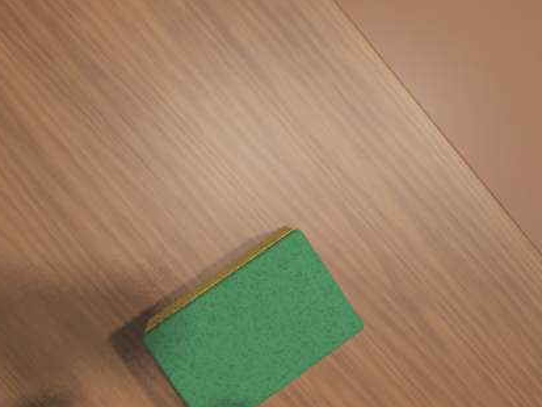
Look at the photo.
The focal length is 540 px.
From the camera, how far is the sponge near <251, 328>?
~25.5 centimeters
How far back from pixel <205, 336> is pixel <473, 257> along the optical axis?
~5.7 centimeters
How far from pixel <305, 385> is the sponge near <251, 328>?
~6.3 centimeters
